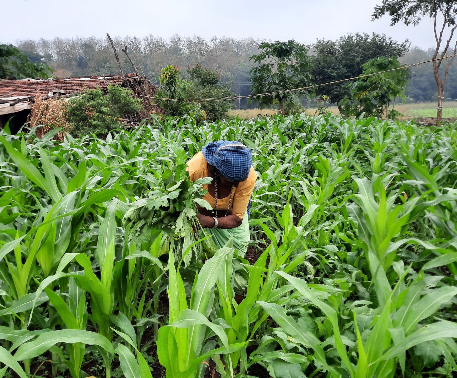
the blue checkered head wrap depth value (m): 2.05
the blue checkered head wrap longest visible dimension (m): 0.28
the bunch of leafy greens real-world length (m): 0.50
